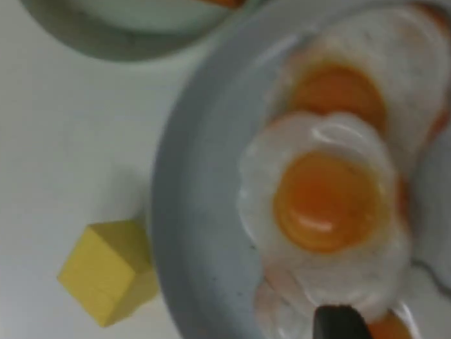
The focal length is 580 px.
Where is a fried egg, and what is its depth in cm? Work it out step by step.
Location: (321, 189)
Edges: (246, 232), (401, 205)
Apparent span = √((401 − 246)² + (232 − 205)²) = 157 px
Actual span ≈ 6.4 cm
Depth = focal length × actual span ÷ apparent span = 580 × 6.4 ÷ 157 = 23.6 cm
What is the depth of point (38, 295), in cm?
33.8
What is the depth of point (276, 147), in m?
0.238
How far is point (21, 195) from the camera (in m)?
0.340
